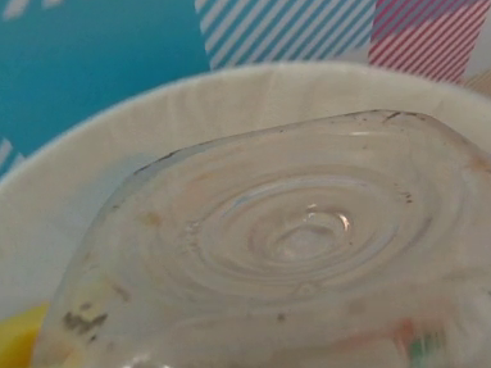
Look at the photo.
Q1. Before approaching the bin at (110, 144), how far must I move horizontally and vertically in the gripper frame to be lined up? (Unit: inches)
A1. 3.2 inches left, 0.9 inches down

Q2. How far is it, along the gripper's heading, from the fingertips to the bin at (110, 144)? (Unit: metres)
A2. approximately 0.099 metres

